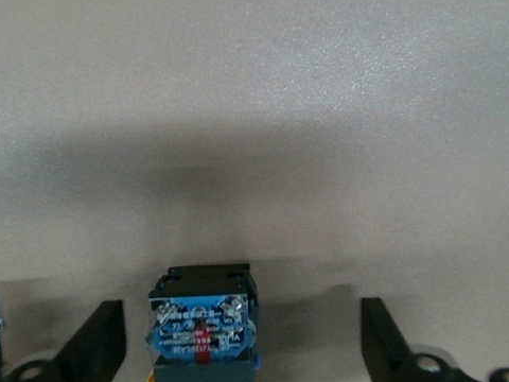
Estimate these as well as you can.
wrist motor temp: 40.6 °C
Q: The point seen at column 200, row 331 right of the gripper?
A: no
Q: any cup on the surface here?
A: No, no cup in view
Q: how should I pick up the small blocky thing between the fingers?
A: Center the fingers on its sides and close slowly with light force, since the shiny casing could crack or slip.
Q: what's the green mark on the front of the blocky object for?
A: The mark is red, not green, and its purpose isn't clear from here.
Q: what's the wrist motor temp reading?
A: 40.6 °C
